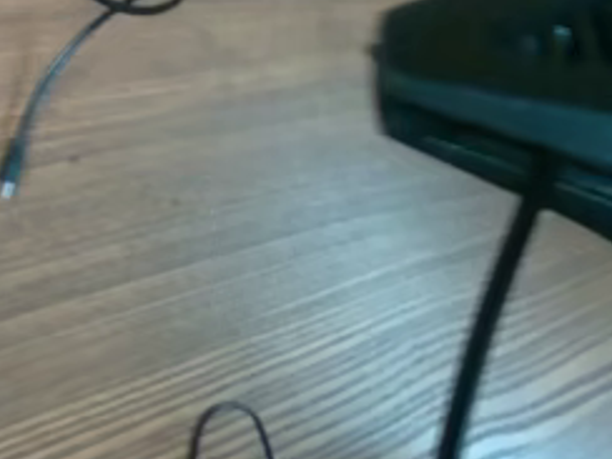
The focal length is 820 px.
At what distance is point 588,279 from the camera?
577mm

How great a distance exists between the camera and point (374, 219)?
0.49 m

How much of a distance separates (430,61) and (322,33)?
1.288 ft

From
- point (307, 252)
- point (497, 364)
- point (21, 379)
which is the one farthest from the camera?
point (497, 364)

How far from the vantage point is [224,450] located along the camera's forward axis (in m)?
0.43

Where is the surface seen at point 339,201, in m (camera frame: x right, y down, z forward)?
(0.021, -0.015, 0.482)

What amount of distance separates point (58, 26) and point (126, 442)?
20.6 centimetres

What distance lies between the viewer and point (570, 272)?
0.57 metres

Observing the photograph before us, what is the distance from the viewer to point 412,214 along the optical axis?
0.51 m

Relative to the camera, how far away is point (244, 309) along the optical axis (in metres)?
0.44

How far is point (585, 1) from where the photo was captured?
0.12 m

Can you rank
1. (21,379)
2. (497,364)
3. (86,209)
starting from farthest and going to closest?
1. (497,364)
2. (86,209)
3. (21,379)

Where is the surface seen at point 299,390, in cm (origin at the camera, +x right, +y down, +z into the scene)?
(-0.3, 9.0, 45.2)

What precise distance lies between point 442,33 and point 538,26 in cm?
1.4

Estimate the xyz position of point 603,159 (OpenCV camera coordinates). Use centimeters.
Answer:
(3.8, -0.9, 10.3)

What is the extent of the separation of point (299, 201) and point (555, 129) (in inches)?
14.44

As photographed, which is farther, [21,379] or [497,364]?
[497,364]

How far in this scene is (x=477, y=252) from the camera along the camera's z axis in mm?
529

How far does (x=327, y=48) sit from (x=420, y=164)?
91mm

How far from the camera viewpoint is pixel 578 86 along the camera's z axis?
0.335 ft

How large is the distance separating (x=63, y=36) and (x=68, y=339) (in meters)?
0.15

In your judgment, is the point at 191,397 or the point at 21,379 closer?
the point at 21,379

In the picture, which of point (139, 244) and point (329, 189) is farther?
point (329, 189)
